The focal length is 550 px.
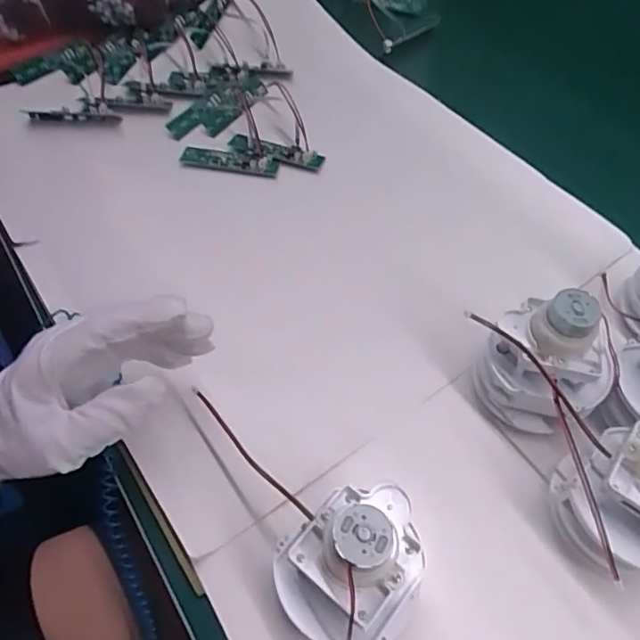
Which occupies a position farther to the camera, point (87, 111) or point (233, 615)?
point (87, 111)

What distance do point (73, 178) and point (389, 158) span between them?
0.308 m

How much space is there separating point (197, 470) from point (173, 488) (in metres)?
0.017

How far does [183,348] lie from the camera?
0.978 ft

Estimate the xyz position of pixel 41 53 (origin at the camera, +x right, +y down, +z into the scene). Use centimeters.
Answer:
(-27.2, -26.0, 54.1)

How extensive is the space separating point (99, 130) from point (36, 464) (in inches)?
13.09

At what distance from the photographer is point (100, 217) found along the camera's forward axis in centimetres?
54.7

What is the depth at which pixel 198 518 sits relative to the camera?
0.966 feet

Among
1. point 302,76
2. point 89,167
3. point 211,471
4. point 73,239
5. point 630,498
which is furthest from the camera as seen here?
point 302,76

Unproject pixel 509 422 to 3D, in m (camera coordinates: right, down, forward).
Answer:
(0.112, 0.061, 0.327)

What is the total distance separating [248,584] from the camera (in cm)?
28.8

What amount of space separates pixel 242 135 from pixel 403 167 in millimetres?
174

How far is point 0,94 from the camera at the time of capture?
0.510 m

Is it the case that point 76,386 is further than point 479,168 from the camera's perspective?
No

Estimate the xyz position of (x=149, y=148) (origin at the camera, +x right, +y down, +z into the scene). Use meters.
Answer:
(-0.149, -0.150, 0.483)

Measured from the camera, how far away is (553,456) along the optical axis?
0.319 meters

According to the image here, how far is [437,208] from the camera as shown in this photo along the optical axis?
0.576 m

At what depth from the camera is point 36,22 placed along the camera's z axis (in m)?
0.545

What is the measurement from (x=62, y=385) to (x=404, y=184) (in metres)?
0.405

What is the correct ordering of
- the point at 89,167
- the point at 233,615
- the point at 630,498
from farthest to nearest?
the point at 89,167
the point at 233,615
the point at 630,498

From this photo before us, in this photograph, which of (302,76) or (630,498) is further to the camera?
(302,76)

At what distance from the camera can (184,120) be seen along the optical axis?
49.3cm

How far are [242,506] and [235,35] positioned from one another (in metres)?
0.481
